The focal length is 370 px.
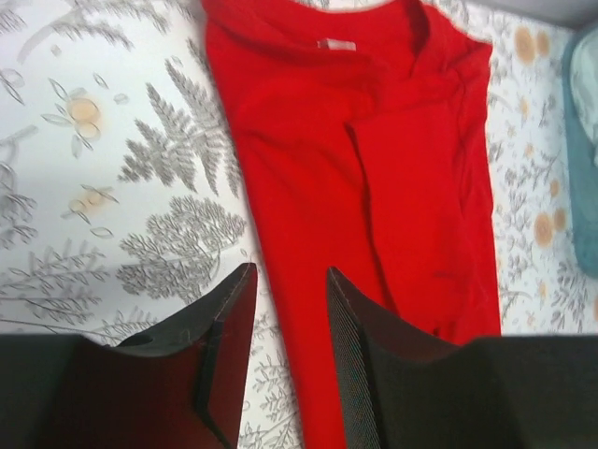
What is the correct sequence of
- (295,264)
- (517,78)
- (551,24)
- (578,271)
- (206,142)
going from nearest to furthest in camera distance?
(206,142), (295,264), (517,78), (551,24), (578,271)

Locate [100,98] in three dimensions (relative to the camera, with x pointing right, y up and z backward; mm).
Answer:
(-96, 65, -183)

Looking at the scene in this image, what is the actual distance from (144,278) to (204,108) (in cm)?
10.0

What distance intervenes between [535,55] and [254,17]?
35.9cm

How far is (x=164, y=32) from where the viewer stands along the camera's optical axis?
0.653 feet

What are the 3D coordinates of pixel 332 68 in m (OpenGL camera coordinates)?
(0.027, 0.105, -0.242)

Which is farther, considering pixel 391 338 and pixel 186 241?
pixel 186 241

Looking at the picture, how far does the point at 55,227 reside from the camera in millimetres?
173

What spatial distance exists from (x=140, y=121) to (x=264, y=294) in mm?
122

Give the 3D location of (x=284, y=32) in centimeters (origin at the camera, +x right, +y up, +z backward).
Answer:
(-0.5, 12.4, -23.2)

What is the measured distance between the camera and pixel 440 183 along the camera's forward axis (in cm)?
29.1

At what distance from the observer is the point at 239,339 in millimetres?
104

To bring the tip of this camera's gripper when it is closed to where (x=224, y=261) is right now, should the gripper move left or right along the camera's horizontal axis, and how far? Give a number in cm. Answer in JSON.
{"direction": "left", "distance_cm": 3.8}

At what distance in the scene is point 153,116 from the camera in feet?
0.643

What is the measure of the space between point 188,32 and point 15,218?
0.434 ft

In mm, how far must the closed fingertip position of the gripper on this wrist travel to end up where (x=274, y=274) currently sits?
80

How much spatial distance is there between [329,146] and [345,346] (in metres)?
0.174

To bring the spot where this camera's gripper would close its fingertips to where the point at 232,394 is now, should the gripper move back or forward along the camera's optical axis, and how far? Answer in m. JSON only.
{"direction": "back", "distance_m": 0.054}

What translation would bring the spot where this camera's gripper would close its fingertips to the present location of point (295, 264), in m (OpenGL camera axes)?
(0.004, -0.005, -0.084)

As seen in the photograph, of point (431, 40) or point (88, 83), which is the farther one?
point (431, 40)

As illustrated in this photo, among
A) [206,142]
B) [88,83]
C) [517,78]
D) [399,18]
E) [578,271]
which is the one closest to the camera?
[88,83]

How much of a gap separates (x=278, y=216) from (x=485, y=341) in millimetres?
197

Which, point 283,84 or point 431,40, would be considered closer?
point 283,84

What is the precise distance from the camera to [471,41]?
12.80 inches

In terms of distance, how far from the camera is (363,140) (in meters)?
0.252

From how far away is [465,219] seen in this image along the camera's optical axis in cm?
32.0

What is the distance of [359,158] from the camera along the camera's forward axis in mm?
253
